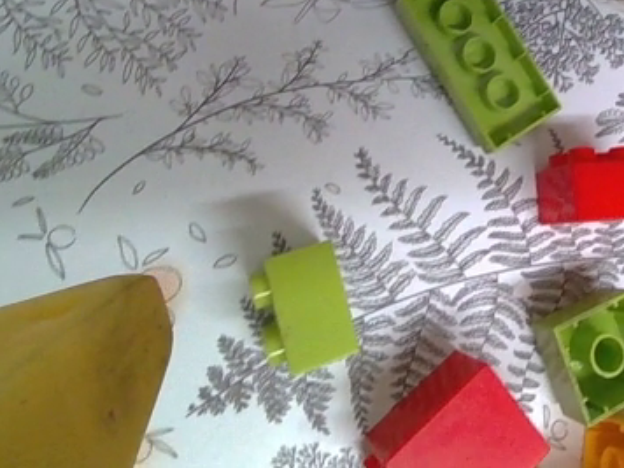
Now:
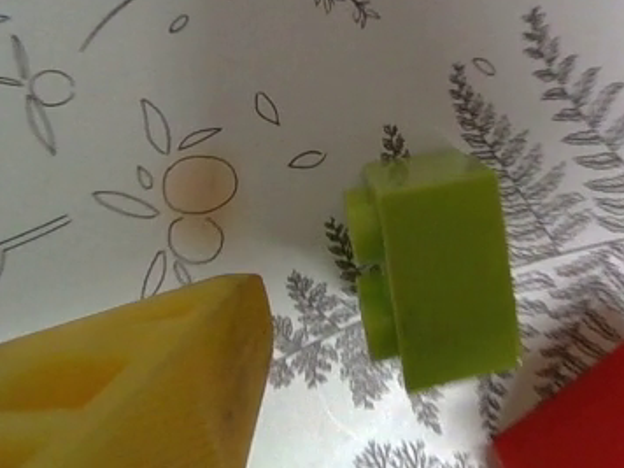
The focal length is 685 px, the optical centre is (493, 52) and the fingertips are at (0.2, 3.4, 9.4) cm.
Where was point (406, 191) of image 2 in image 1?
[279, 256]
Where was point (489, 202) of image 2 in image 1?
[330, 262]
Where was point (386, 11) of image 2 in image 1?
[267, 162]
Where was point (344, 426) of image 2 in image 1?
[263, 437]
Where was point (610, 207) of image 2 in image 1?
[426, 267]
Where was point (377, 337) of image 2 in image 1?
[275, 361]
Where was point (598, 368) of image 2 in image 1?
[431, 375]
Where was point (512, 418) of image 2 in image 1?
[377, 418]
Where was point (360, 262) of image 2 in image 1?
[261, 318]
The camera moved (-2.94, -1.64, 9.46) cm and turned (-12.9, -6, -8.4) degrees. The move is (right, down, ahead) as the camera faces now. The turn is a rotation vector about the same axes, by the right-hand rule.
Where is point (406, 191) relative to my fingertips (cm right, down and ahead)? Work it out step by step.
Same point in image 1: (279, 256)
Lens distortion: small
Corrected for the turn = (279, 256) rotated by (12.9, 6, 8.4) degrees = (347, 67)
Parallax in y = 67 − 191 = -124 px
Pixels from centre = 67 − 52 = 15 px
Depth = (focal length × move down − pixels from centre × move ahead) / parallax = (685 × (-1.64) − 15 × 9.46) / (-124) = (-1123.4 − 141.9) / (-124) = -1265.3 / (-124) = 10.2 cm
Right of the camera = (x − centre x) × depth / focal length = (406 − 493) × 10.2 / 685 = -1.3 cm
Down from the camera = (y − centre y) × depth / focal length = (191 − 52) × 10.2 / 685 = 2.1 cm
From the fingertips = (right, down, depth) − fingertips = (-1.3, 2.1, 10.2) − (0.2, 3.4, 9.4) = (-1.5, -1.3, 0.8) cm
Would closing now pinch that exact spot? maybe
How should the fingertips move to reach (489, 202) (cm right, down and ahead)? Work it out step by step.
Same point in image 1: (330, 262)
Lens distortion: small
Corrected for the turn = (330, 262) rotated by (12.9, 6, 8.4) degrees = (393, 80)
Parallax in y = 80 − 202 = -122 px
Pixels from centre = 80 − 52 = 28 px
Depth = (focal length × move down − pixels from centre × move ahead) / parallax = (685 × (-1.64) − 28 × 9.46) / (-122) = (-1123.4 − 264.88) / (-122) = -1388.28 / (-122) = 11.4 cm
Right of the camera = (x − centre x) × depth / focal length = (489 − 493) × 11.4 / 685 = -0.1 cm
Down from the camera = (y − centre y) × depth / focal length = (202 − 52) × 11.4 / 685 = 2.5 cm
From the fingertips = (right, down, depth) − fingertips = (-0.1, 2.5, 11.4) − (0.2, 3.4, 9.4) = (-0.3, -0.9, 2.0) cm
Would closing now pinch that exact spot? no
